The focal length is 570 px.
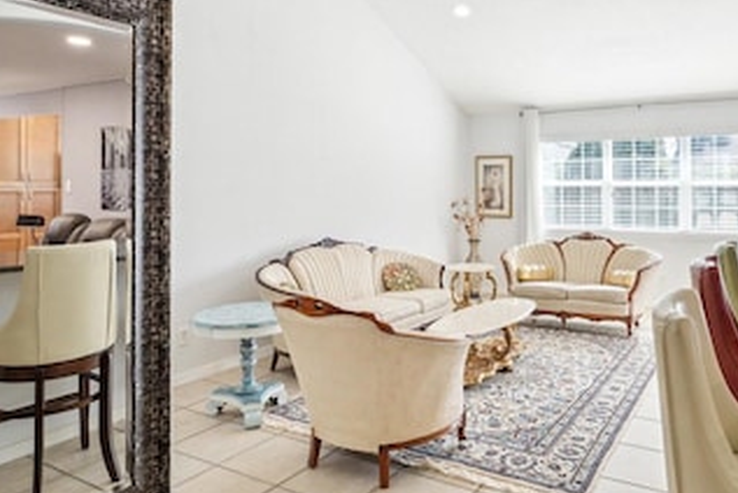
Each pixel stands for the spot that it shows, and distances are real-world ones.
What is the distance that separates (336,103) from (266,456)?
340 cm

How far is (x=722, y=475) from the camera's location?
1051mm

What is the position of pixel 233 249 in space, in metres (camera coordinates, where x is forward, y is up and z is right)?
(4.54, 0.00, -0.98)

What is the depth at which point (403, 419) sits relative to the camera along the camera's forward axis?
264 cm

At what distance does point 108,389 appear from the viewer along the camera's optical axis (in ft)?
4.98

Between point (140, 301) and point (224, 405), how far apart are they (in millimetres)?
2379

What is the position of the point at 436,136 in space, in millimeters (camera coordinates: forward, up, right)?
(6950, 1415, 896)

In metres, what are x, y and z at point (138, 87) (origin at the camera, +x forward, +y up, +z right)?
(1.44, 0.40, -0.55)

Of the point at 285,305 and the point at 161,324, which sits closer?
the point at 161,324

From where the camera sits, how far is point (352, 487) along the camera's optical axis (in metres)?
2.72

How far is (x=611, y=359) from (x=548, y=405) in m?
1.19

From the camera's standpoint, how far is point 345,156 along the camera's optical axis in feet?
18.4

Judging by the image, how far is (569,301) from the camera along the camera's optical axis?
5.19 m

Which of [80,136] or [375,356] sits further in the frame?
[375,356]

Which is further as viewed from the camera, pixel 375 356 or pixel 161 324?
pixel 375 356

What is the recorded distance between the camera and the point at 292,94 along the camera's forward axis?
4961mm

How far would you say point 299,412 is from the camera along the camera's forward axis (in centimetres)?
366

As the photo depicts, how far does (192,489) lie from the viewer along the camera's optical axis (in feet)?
9.26

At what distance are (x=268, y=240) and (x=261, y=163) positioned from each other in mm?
633

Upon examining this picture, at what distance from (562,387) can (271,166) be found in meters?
2.85

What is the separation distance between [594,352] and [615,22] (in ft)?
9.87

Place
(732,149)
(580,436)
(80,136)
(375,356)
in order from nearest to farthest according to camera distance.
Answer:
(80,136) → (375,356) → (580,436) → (732,149)

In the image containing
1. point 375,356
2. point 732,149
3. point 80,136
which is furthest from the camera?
point 732,149
